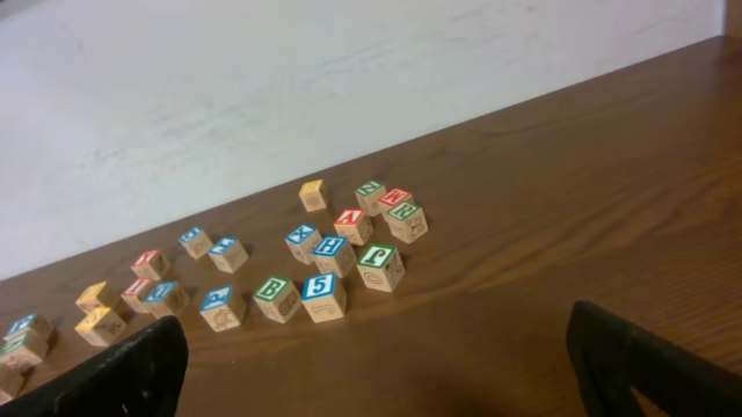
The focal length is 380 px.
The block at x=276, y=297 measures 4.1 cm across.
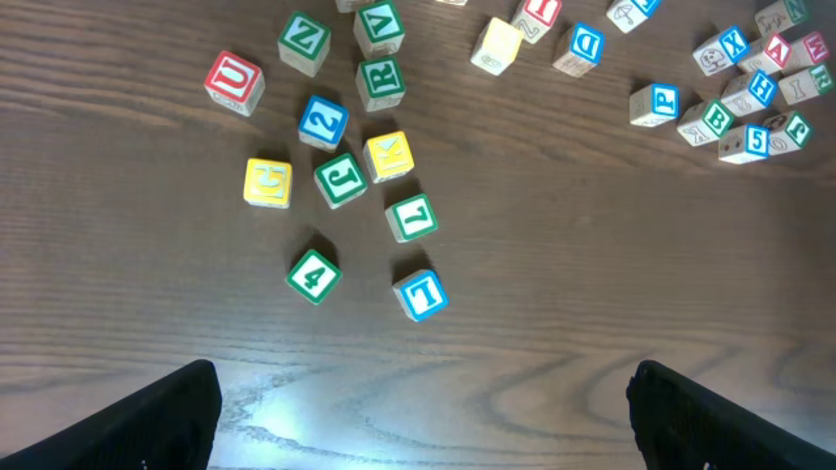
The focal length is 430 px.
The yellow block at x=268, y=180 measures 3.0 cm across.
